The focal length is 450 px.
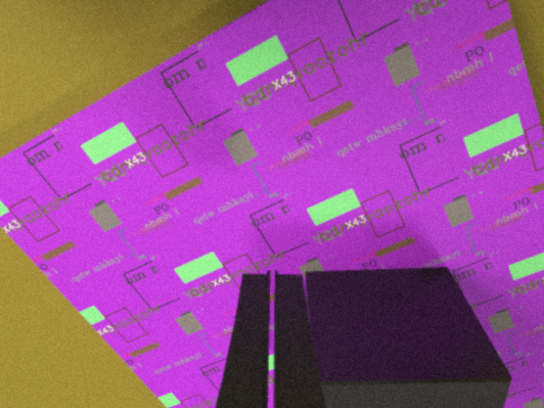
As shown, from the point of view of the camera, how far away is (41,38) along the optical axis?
0.129 m

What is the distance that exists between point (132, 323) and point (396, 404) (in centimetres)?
9.8

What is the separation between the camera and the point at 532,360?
17.0 cm

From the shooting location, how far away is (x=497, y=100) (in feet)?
0.411

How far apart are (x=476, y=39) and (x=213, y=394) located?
0.156 m

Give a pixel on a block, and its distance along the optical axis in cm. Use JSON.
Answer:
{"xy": [404, 361], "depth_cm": 11.5}

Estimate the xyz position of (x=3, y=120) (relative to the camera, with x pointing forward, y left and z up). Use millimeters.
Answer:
(140, 85, 27)

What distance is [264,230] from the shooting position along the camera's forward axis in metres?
0.145

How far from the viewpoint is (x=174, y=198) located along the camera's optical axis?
0.460ft

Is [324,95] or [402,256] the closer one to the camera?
[324,95]

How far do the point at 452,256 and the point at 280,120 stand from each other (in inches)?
2.90

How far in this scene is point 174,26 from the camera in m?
0.127

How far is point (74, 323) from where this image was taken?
7.00 inches

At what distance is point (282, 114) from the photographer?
127 mm

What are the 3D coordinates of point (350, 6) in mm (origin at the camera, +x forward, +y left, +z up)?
(115, -20, 51)

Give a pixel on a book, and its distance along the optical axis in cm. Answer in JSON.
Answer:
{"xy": [316, 177], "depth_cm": 13.6}

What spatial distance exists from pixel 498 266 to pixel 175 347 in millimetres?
119
